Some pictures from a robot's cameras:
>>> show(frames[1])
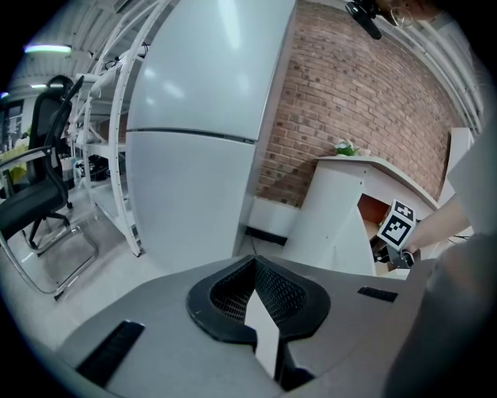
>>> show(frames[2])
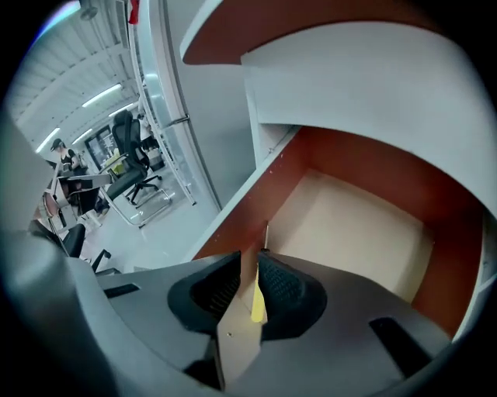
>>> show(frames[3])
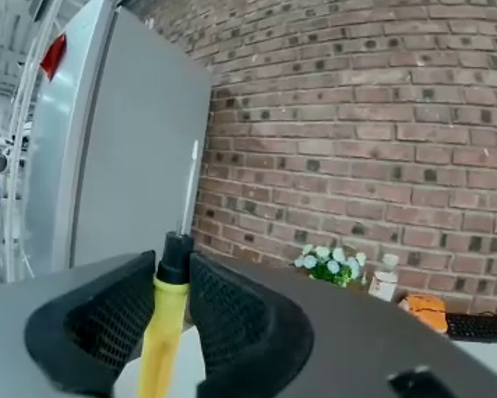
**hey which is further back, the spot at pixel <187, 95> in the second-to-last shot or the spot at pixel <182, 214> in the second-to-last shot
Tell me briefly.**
Farther: the spot at pixel <182, 214> in the second-to-last shot

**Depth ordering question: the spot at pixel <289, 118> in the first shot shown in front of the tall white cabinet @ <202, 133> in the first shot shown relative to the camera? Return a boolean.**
false

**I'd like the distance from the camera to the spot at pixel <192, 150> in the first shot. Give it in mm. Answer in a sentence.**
The camera is 260 mm from the spot at pixel <192, 150> in the first shot.

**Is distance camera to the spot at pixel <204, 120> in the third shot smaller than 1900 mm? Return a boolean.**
true

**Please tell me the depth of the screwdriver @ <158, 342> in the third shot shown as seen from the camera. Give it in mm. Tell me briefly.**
Looks like 111 mm.

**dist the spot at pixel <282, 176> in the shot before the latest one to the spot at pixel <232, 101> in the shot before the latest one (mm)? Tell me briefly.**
Looks like 411 mm.

